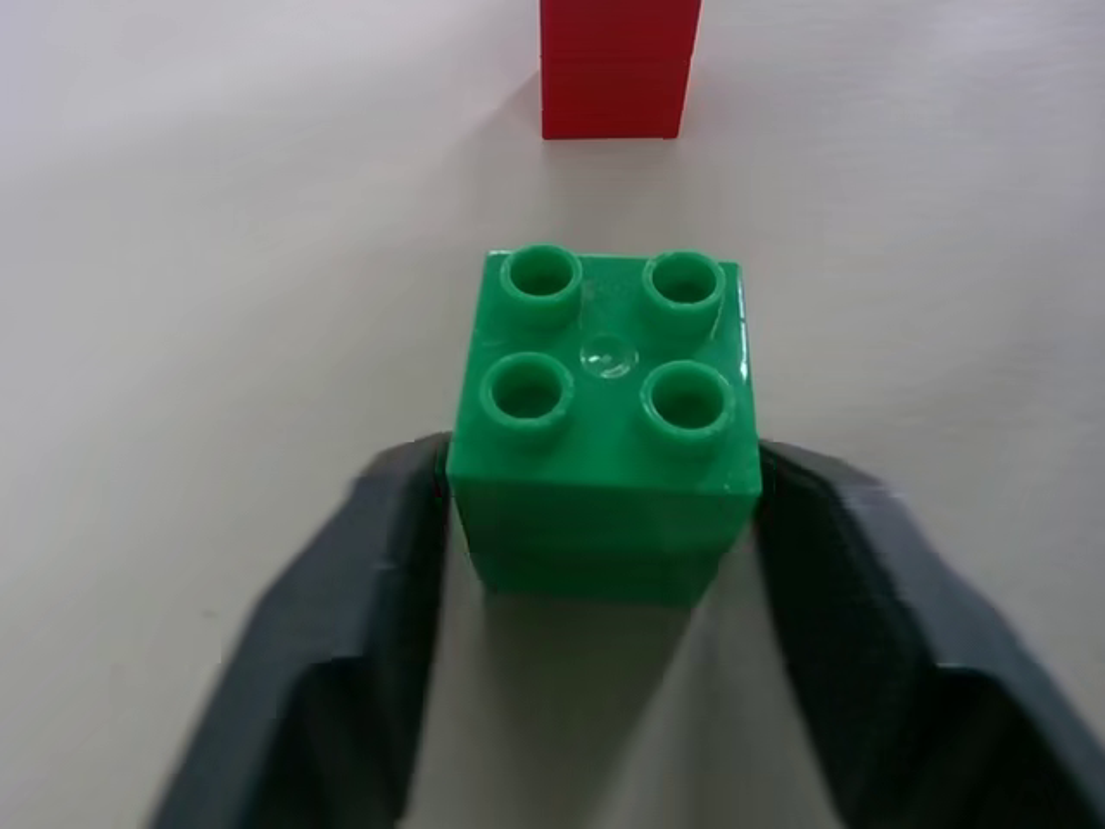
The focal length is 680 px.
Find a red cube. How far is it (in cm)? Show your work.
Location: (620, 71)
Edges: (541, 69), (689, 69)
Apparent size = 689 − 541 = 148 px
Actual size ≈ 3.1 cm
Depth = focal length × actual size ÷ apparent size = 680 × 3.1 ÷ 148 = 14.2 cm
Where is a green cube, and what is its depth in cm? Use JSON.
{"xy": [605, 417], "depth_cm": 7.9}
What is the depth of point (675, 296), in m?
0.091
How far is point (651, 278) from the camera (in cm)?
8.5
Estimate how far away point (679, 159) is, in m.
0.151
